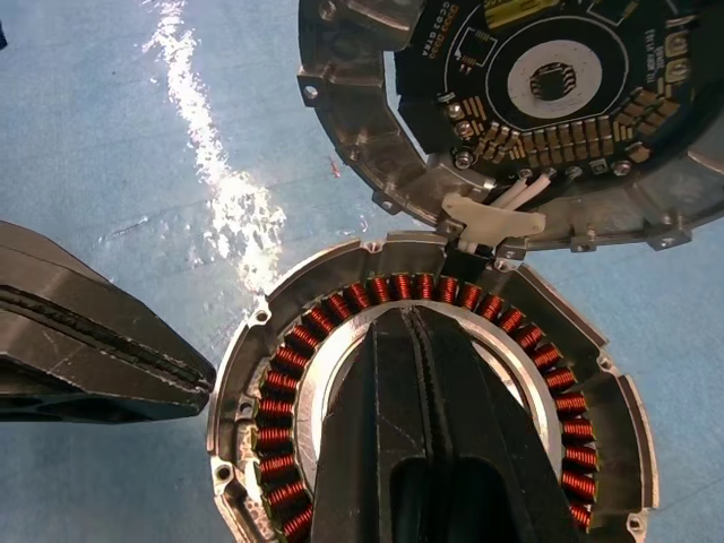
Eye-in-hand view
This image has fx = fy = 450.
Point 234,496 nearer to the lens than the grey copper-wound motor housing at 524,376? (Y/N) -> Y
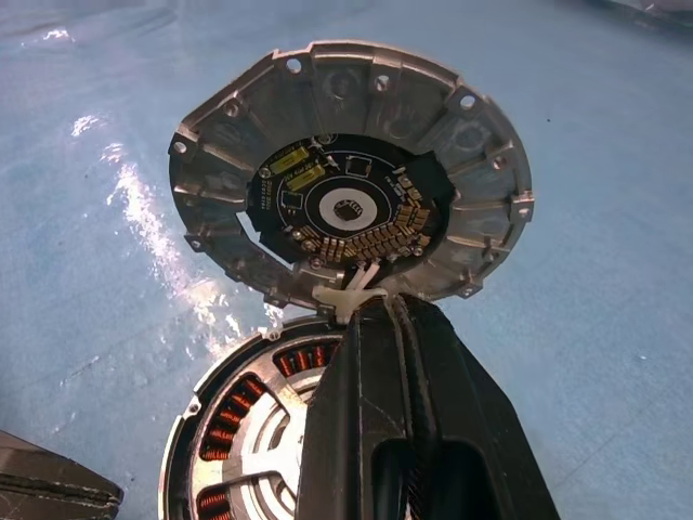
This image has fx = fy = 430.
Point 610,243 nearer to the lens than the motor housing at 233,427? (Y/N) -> N
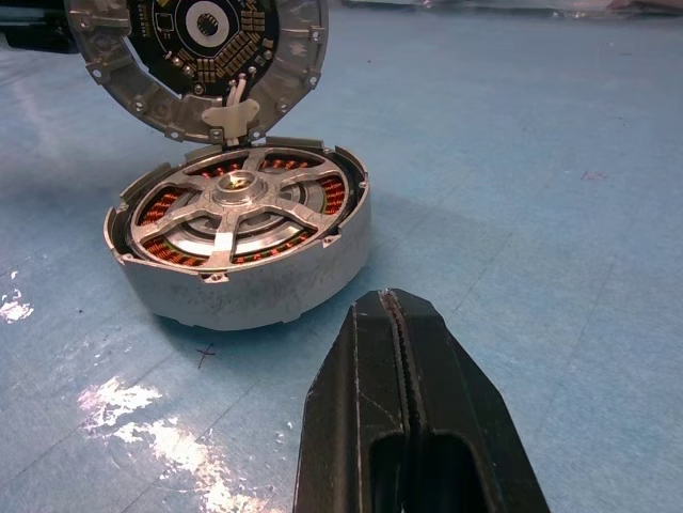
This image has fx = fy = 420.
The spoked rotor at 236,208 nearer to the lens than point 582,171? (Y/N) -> Y
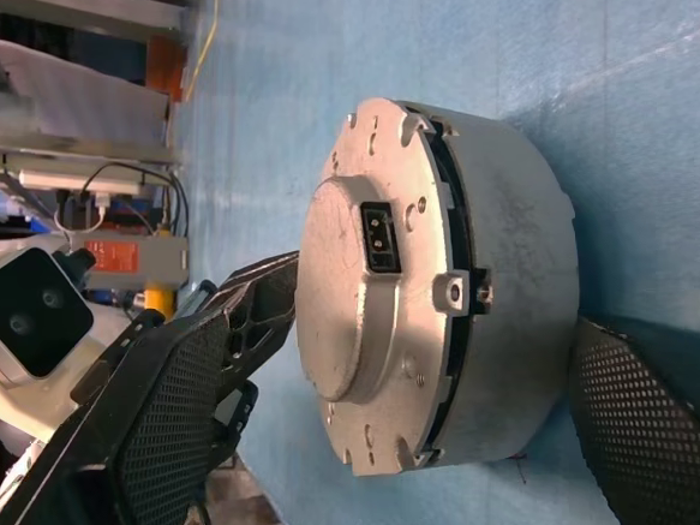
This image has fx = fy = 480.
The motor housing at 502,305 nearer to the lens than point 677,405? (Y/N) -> N
